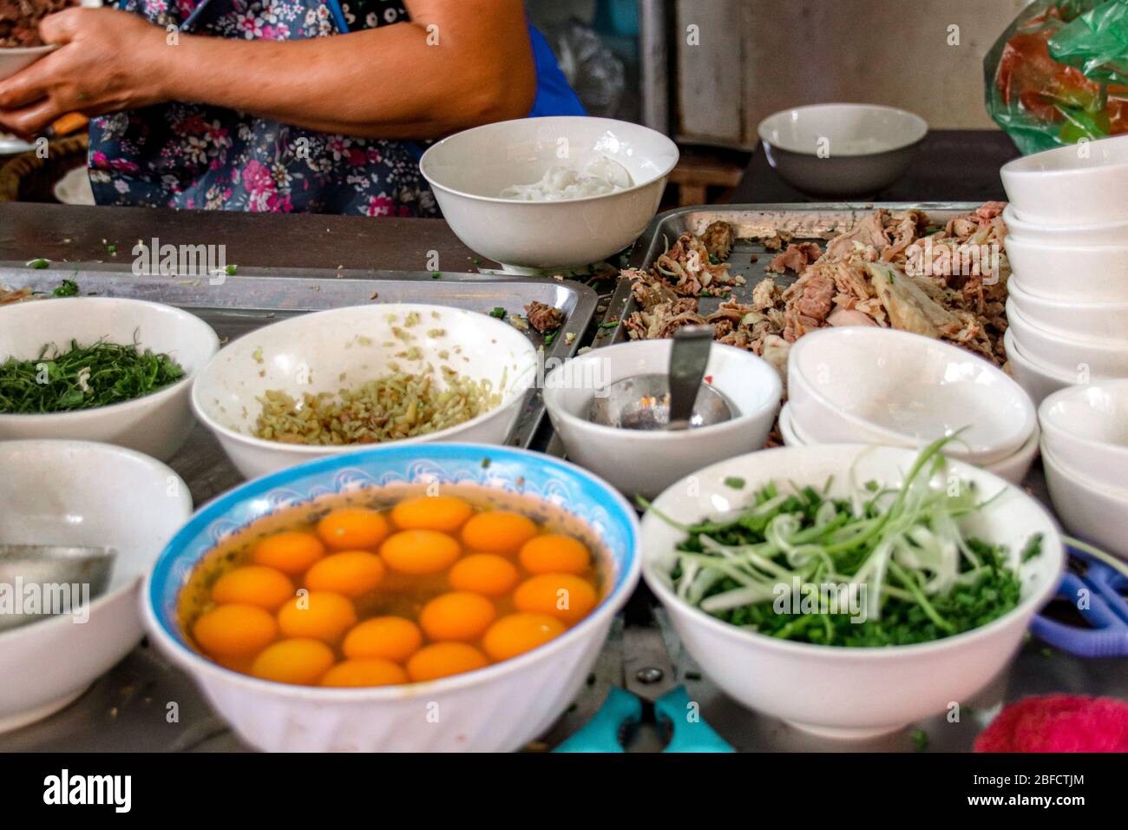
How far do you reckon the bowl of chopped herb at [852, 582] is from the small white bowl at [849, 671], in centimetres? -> 5.1 cm
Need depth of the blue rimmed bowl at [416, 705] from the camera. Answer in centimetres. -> 62.0 cm
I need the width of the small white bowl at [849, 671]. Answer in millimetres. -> 161 mm
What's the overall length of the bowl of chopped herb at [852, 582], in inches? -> 7.0 in
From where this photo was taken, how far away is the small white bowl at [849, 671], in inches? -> 25.0 in
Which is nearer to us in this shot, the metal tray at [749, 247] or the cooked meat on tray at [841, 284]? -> the cooked meat on tray
